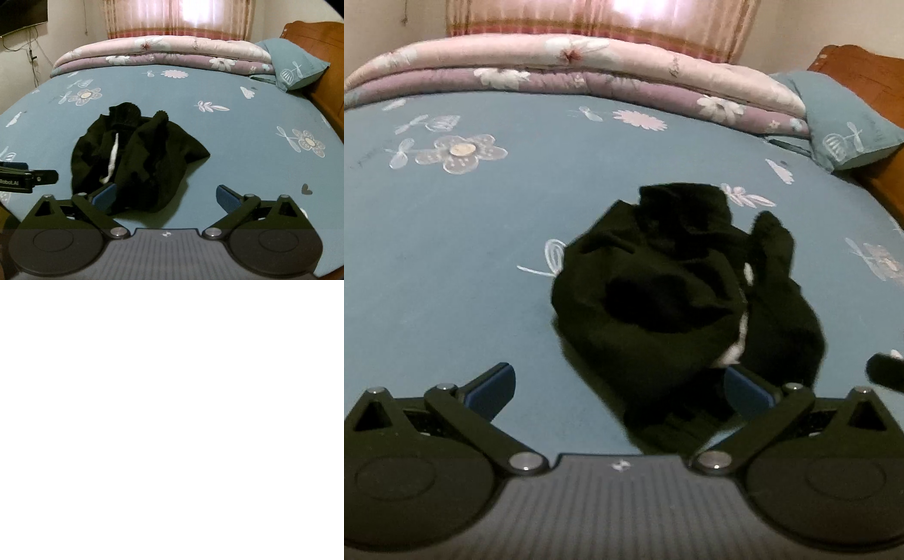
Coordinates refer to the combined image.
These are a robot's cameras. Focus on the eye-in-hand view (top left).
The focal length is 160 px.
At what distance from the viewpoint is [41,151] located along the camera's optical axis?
15.06 inches

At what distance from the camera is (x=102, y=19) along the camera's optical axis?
1.98 m

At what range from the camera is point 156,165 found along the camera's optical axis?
26.6 cm

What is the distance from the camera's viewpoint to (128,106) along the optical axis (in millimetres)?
312

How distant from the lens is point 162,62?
96.9 centimetres

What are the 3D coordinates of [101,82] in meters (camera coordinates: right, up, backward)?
(-0.361, 0.358, -0.766)

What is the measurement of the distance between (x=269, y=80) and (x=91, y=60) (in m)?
1.30

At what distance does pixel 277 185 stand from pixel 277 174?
1.36 inches

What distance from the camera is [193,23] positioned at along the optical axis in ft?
6.13

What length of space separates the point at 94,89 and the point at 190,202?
689 millimetres

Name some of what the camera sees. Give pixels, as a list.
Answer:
- wooden headboard (322, 54)
- blue pillow (296, 64)

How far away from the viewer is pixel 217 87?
0.69m

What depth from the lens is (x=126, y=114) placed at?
1.012ft

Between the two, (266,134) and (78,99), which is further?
(78,99)

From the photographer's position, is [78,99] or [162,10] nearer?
[78,99]

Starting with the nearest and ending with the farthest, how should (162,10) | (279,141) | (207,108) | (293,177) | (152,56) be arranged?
(293,177), (279,141), (207,108), (152,56), (162,10)

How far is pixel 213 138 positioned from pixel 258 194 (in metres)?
0.19

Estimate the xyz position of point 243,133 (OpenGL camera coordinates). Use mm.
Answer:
(223, 46, -441)
